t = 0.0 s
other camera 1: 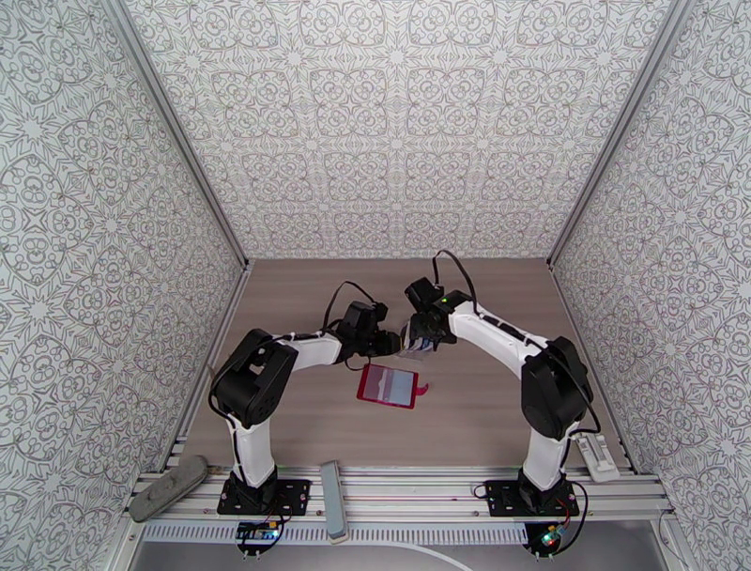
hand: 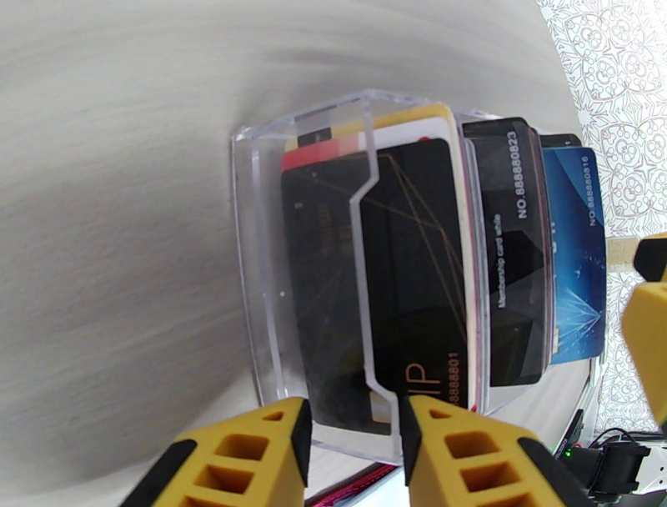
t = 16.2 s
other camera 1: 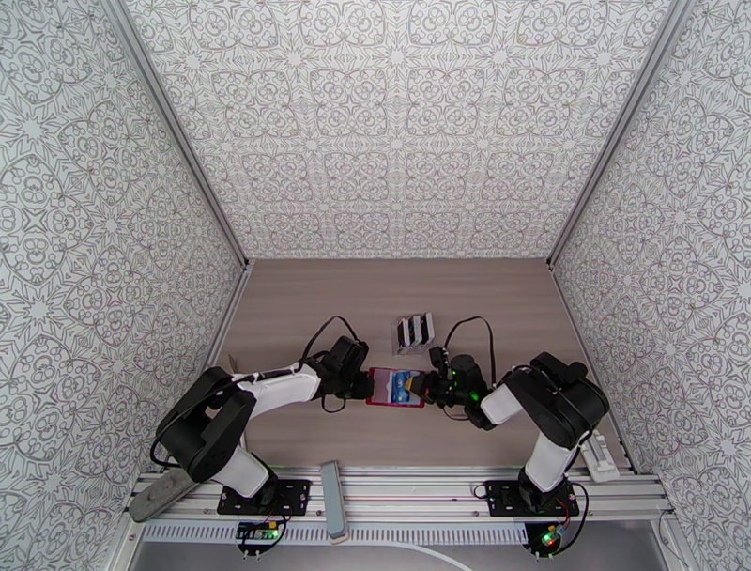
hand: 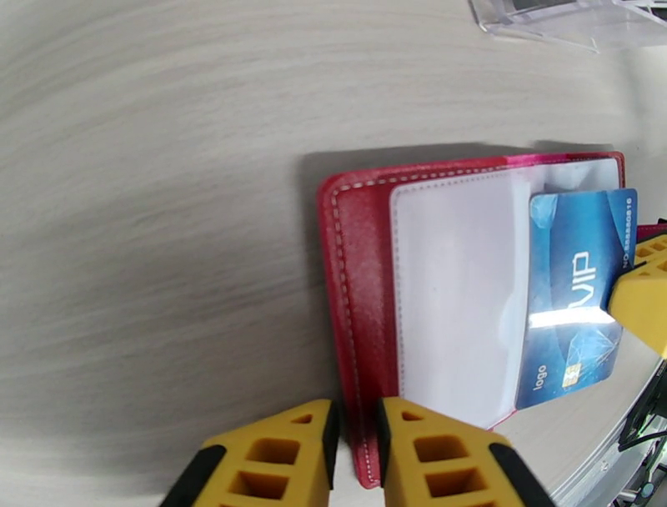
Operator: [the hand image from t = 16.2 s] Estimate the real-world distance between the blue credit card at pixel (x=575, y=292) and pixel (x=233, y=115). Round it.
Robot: 12 centimeters.
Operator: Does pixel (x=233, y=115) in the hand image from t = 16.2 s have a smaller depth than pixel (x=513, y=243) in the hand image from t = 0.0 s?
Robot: Yep.
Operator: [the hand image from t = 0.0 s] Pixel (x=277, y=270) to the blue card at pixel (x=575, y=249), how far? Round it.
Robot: 11 centimeters.
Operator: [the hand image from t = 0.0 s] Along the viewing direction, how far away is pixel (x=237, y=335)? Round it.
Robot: 11 centimeters.
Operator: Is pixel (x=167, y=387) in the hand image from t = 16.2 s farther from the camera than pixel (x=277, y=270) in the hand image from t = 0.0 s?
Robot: Nope.
